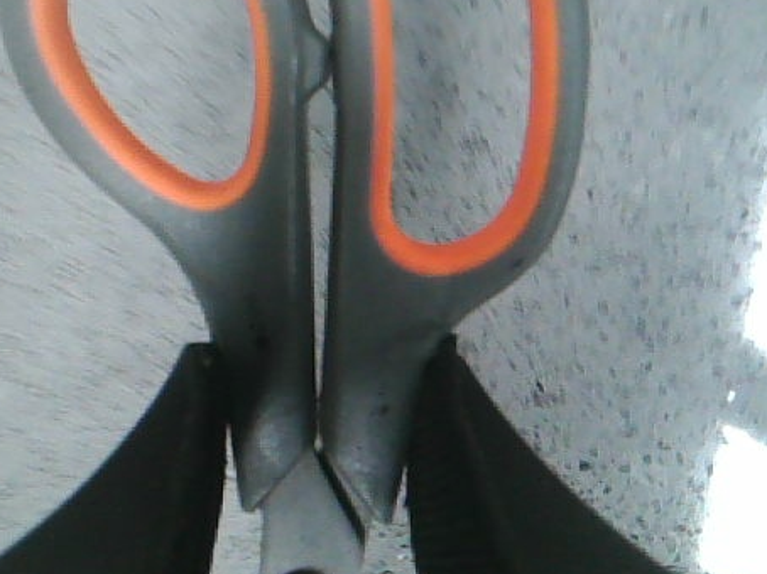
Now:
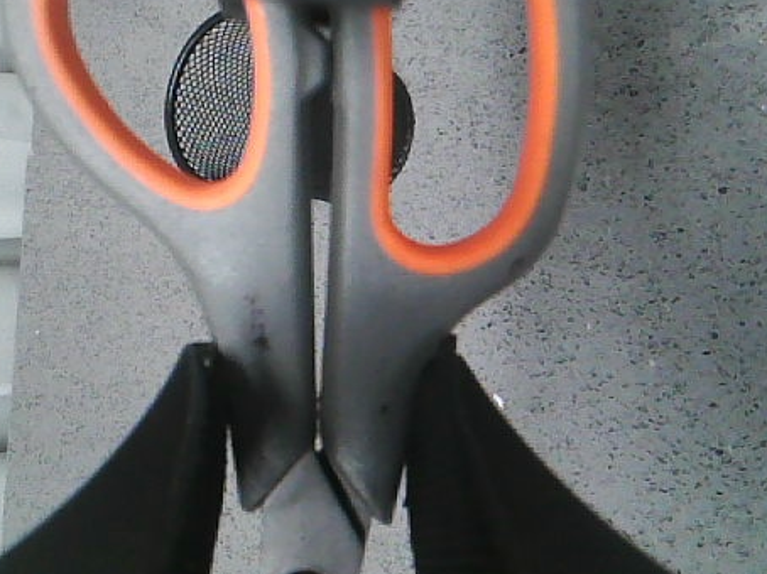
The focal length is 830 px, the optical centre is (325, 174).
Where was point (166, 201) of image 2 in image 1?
moved
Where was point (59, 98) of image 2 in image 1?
moved
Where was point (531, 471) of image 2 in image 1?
on the gripper
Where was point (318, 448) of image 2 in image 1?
moved
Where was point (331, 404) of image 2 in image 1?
moved
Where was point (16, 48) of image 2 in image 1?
moved
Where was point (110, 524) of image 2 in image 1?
on the gripper
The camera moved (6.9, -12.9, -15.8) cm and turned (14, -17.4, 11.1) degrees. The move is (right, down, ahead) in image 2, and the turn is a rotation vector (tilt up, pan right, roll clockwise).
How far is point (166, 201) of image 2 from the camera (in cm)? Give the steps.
In image 1: it moved, so can't triangulate
Depth ≈ 10.3 cm
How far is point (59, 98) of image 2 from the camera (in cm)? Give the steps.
In image 1: it moved, so can't triangulate
Depth ≈ 10.7 cm
